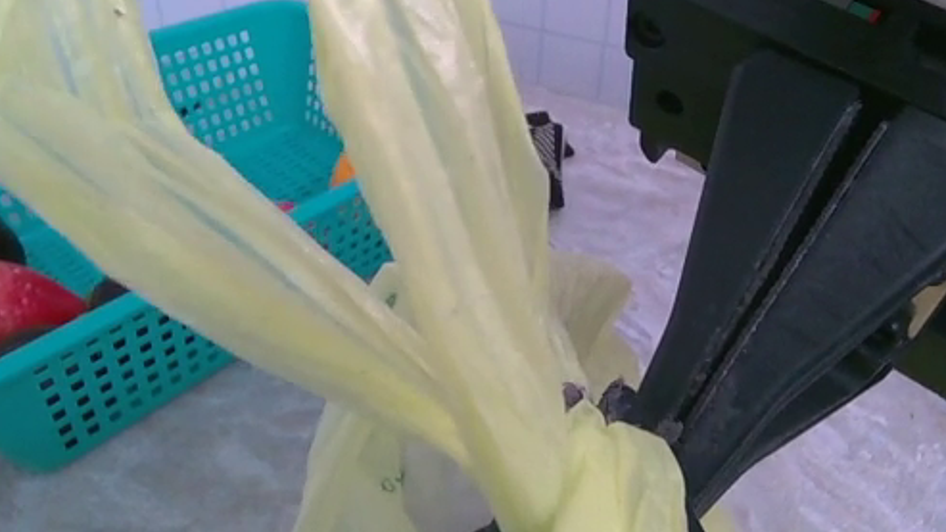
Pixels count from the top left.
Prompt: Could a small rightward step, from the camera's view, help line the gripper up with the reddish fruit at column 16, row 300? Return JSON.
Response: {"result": "no"}

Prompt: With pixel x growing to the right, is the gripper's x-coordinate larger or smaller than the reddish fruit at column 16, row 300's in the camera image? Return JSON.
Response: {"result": "larger"}

